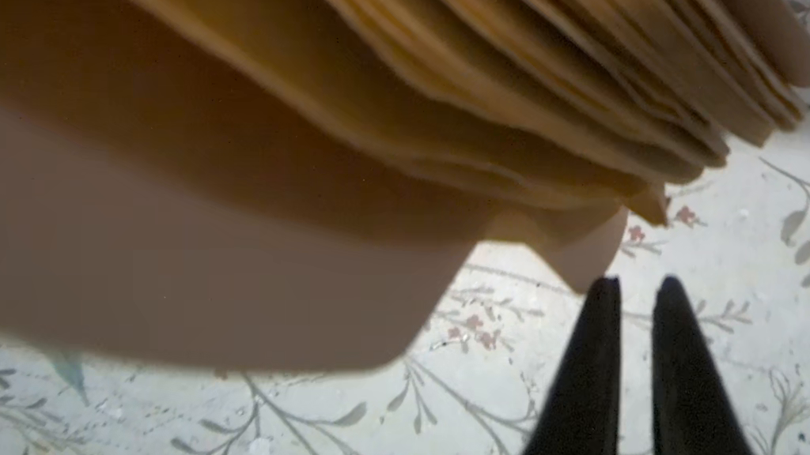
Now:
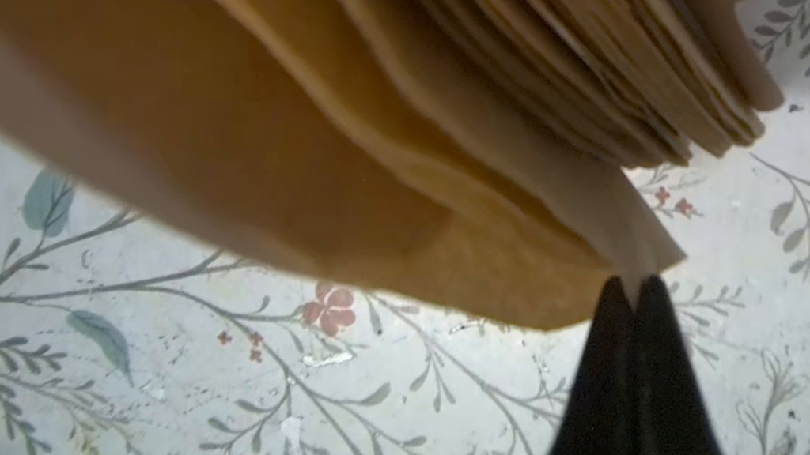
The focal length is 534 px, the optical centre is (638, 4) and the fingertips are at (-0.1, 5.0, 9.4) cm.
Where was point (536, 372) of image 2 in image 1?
[524, 391]
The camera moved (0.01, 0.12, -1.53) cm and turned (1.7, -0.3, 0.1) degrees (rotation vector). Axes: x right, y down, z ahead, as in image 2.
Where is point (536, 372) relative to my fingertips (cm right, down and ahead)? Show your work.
Match in image 1: (524, 391)
Lens distortion: small
Corrected for the turn = (524, 391) rotated by (-1.7, 0.3, -0.1) degrees = (525, 415)
Parallax in y = 415 - 372 = 43 px
Pixels from centre = 415 - 4 = 411 px
Depth = (focal length × move down - pixels from centre × move ahead) / parallax = (534 × 0.12 - 411 × (-1.53)) / 43 = (64.08 - (-628.83)) / 43 = 692.91 / 43 = 16.1 cm
Right of the camera ≈ -3.1 cm
Down from the camera ≈ 10.4 cm
From the fingertips = (right, down, depth) - fingertips = (-3.1, 10.4, 16.1) - (-0.1, 5.0, 9.4) = (-3.0, 5.4, 6.7) cm
Between the fingers? no
